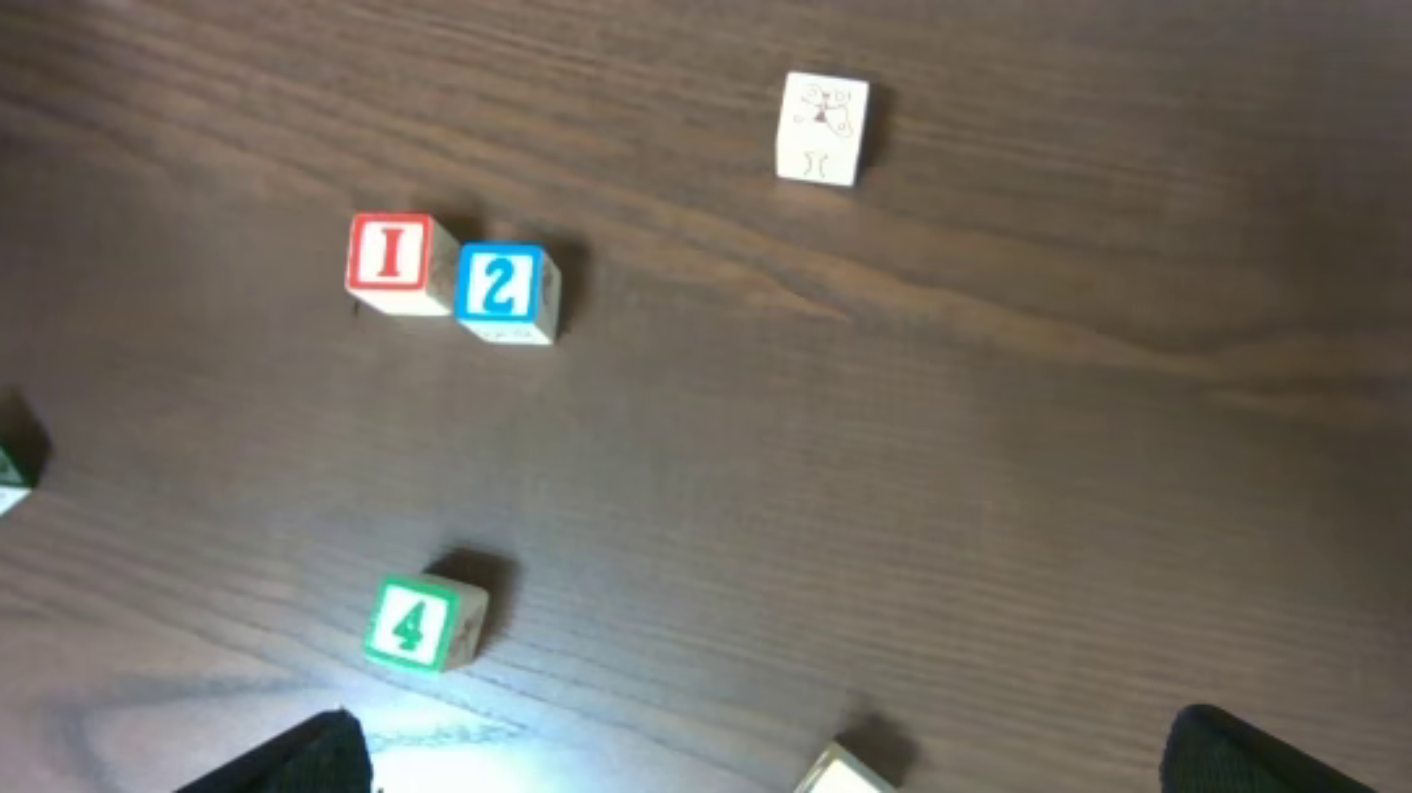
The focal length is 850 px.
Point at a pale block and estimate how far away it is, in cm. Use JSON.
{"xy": [823, 108], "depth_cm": 30.8}
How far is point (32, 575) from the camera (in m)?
0.330
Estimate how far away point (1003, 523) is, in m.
0.319
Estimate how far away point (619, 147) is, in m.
0.342
